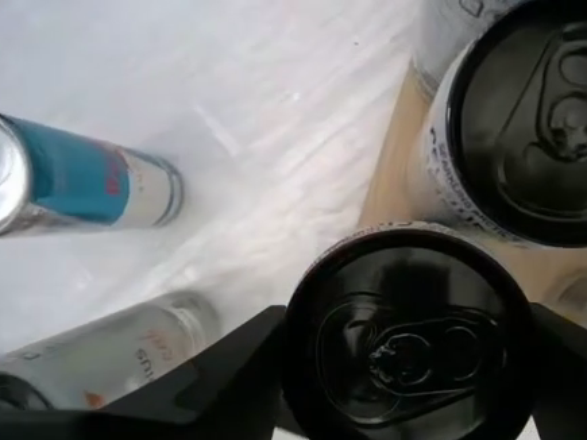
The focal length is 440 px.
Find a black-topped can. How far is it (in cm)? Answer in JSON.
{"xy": [408, 352], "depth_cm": 9.2}
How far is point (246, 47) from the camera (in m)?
0.296
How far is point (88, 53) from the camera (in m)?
0.304
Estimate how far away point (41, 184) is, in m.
0.180
